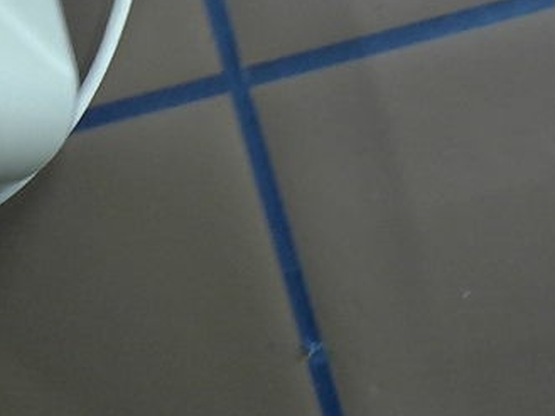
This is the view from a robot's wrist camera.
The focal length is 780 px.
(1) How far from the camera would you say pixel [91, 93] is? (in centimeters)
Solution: The camera is 36.0 centimeters from pixel [91, 93].
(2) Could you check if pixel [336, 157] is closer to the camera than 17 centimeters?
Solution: No
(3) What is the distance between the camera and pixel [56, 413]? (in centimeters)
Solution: The camera is 38.2 centimeters from pixel [56, 413].
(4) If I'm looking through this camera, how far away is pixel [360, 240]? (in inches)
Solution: I'd say 14.5 inches.
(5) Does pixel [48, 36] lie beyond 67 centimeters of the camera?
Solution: No
